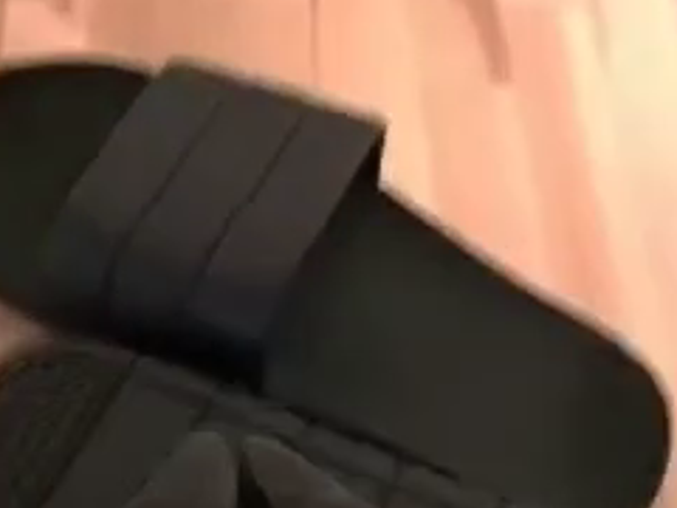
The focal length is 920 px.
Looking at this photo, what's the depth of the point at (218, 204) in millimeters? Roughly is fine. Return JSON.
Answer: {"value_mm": 293}
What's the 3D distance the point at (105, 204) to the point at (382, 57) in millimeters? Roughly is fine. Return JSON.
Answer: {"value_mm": 159}
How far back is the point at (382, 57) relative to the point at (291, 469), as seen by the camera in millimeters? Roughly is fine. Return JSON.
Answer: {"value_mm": 307}
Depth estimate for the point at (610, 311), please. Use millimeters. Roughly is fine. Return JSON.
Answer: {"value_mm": 363}
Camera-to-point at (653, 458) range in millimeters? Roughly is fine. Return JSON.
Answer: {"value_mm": 308}
